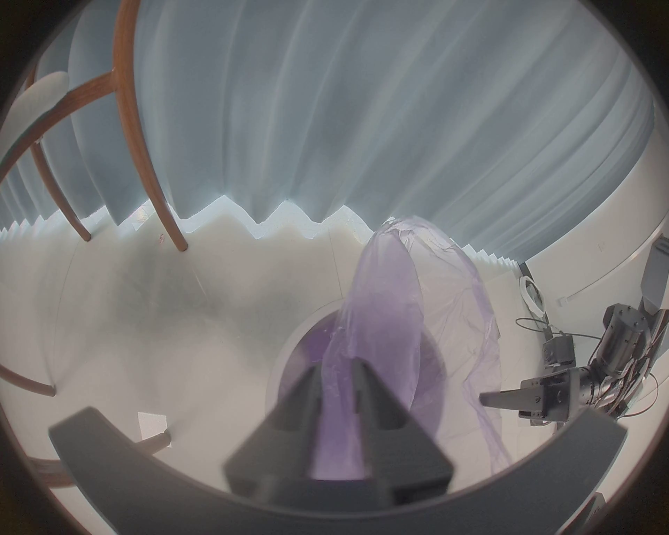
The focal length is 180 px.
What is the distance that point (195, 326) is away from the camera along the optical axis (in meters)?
0.311

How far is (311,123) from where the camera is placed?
1.082ft

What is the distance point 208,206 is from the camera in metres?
0.449

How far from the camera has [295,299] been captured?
1.402ft

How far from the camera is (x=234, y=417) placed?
0.259 m

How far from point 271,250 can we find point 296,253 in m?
0.069

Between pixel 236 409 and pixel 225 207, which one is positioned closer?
pixel 236 409

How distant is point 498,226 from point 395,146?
775mm

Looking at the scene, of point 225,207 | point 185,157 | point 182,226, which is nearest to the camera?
point 185,157

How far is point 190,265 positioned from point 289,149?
1.154 feet

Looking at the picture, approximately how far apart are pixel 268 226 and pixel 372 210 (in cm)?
31.9

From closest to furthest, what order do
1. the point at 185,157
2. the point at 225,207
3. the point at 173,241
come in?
the point at 185,157 → the point at 173,241 → the point at 225,207

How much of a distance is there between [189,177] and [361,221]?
53.3cm

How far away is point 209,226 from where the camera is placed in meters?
0.424

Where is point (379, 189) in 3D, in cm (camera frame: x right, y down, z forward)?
(12.9, -22.5, 48.6)

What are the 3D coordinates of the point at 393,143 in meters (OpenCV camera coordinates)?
(0.146, -0.310, 0.383)

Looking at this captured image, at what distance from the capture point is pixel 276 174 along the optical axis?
369 millimetres

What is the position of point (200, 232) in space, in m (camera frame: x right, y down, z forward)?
(-0.354, -0.095, 0.408)

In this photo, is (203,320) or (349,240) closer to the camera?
(203,320)

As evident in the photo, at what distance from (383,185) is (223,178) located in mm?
441

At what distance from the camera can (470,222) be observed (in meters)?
0.683

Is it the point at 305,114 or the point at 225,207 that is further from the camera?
the point at 225,207

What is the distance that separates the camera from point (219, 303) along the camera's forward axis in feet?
1.164
